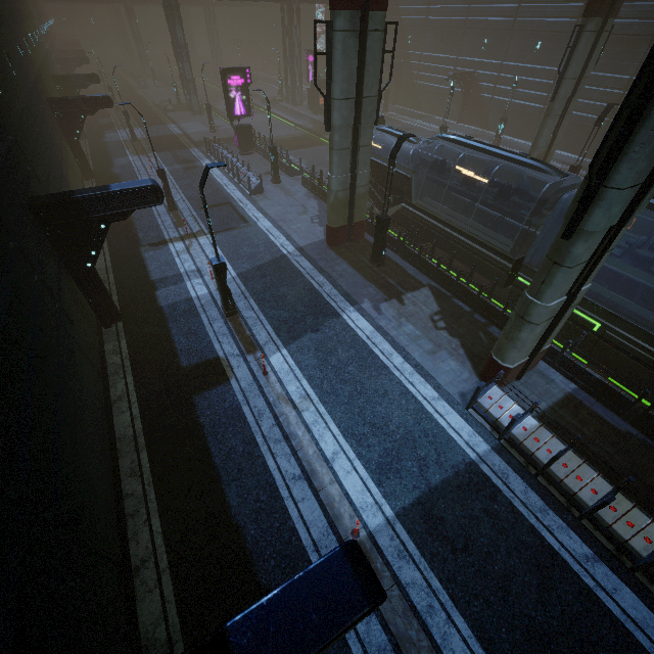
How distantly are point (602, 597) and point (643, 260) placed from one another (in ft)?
33.2

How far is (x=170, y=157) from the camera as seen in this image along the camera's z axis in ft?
91.7

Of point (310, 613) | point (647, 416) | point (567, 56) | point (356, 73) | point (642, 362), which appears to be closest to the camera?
point (310, 613)

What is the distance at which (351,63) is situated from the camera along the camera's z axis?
12.3 m

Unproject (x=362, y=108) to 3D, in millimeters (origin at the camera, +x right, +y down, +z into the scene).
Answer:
(1466, -9075, 13602)

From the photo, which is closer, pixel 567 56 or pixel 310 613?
pixel 310 613

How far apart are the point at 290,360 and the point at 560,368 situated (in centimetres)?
944

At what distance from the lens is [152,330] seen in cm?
1271

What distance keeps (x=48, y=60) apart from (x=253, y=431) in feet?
142

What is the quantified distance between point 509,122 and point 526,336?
3593 centimetres

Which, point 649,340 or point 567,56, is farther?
point 567,56

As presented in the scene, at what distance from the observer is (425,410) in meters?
10.3

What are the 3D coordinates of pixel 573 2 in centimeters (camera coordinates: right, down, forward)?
(2033, -2673, 2694)

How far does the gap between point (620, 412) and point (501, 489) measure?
16.7 feet

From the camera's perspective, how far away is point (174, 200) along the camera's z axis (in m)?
21.6

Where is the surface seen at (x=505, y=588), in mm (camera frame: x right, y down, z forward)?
(3875, 5673, 7105)

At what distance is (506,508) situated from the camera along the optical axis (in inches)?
325

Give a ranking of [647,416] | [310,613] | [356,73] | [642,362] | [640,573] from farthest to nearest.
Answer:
[356,73] > [642,362] > [647,416] > [640,573] > [310,613]

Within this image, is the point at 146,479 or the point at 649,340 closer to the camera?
the point at 146,479

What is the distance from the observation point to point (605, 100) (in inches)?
1068

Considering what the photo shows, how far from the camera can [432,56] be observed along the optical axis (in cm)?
3912

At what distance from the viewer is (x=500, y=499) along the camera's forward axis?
8.42 metres

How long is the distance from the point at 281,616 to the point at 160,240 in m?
18.6
